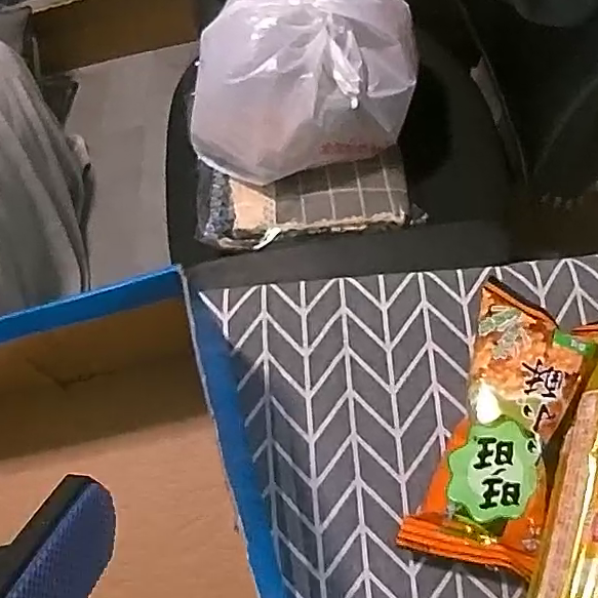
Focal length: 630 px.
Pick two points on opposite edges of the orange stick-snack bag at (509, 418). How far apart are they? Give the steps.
Real size ≈ 15.4 cm
Edge pixels: (463, 560), (545, 312)
Size in pixels = sqrt((545 - 463)^2 + (560 - 312)^2) = 261 px
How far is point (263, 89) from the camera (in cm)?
61.0
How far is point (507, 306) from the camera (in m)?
0.376
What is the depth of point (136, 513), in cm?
36.7
